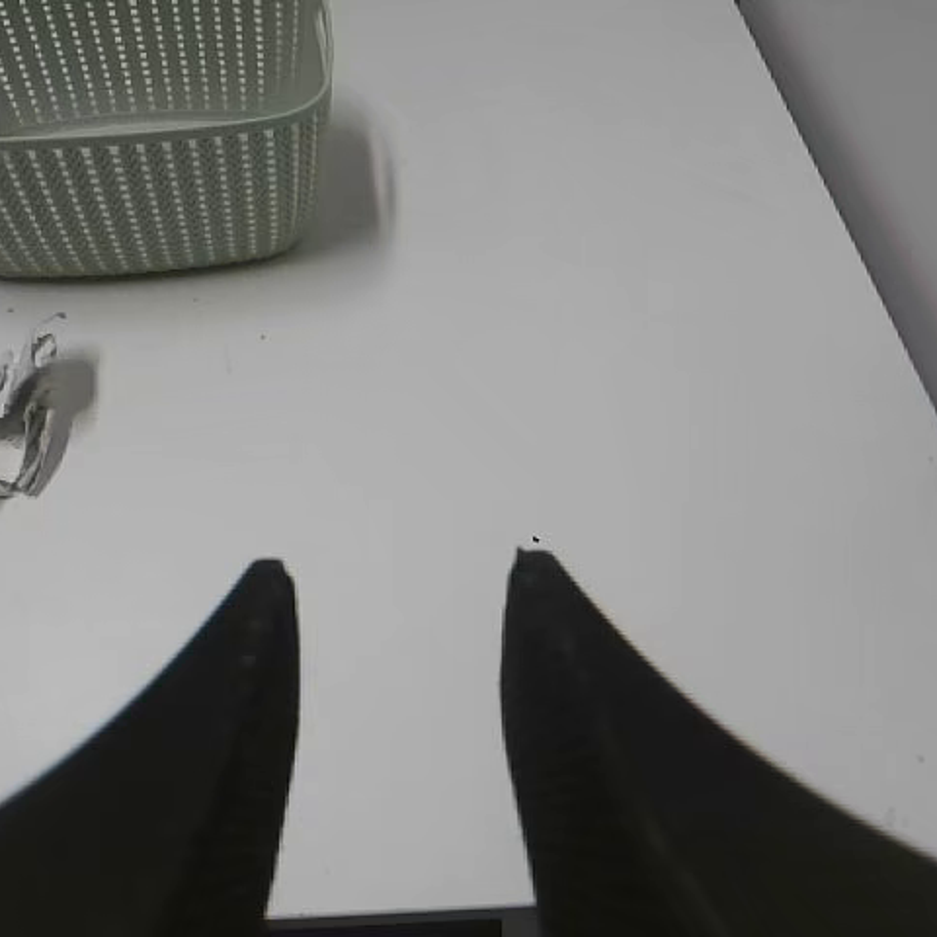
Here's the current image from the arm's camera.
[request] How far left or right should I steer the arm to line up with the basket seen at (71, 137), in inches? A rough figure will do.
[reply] Left: 5in.
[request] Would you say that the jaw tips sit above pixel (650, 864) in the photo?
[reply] Yes.
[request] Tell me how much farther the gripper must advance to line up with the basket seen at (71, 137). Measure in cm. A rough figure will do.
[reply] About 31cm.
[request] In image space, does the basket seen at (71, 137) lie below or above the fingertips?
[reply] Above.
